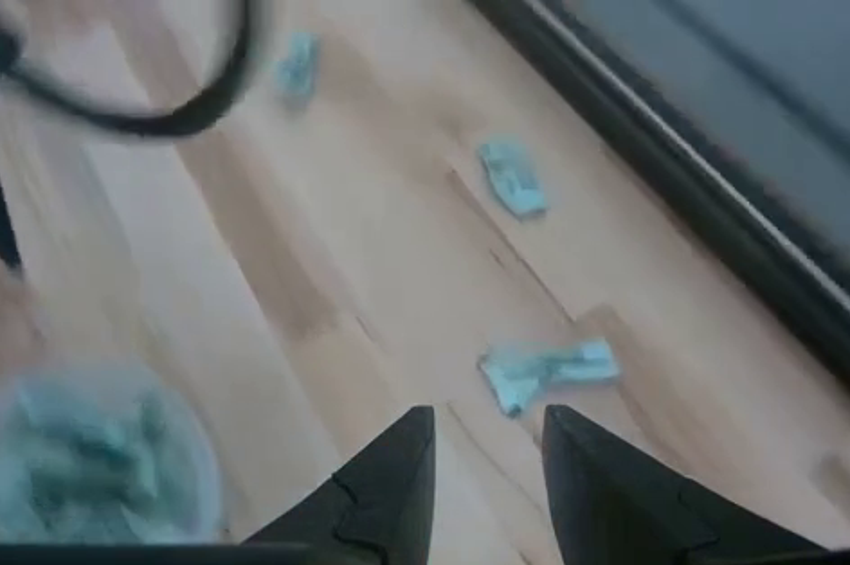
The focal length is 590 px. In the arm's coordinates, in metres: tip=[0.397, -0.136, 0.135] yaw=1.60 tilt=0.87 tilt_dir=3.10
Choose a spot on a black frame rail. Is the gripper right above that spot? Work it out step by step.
Black frame rail: at (733, 215)
Spot straight below the gripper: (429, 548)
Gap right in the picture ≈ 0.160 m
Gap up in the picture ≈ 0.166 m
Picture right, in the arm's axes = (cos(yaw), sin(yaw)) = (cos(1.60), sin(1.60)) = (-0.029, 1.000)
Picture up, in the arm's axes = (-sin(yaw), cos(yaw)) = (-1.000, -0.029)
Move = gap right × picture right + gap up × picture up = 0.160 × (-0.029, 1.000) + 0.166 × (-1.000, -0.029) = (-0.171, 0.155) m
New position = tip + move = (0.397, -0.136) + (-0.171, 0.155) = (0.226, 0.019) m
Distance to move = √((-0.171)² + 0.155²) = 0.231 m
Lined up (within 0.02 m)? 0.231 ≥ 0.02, so no
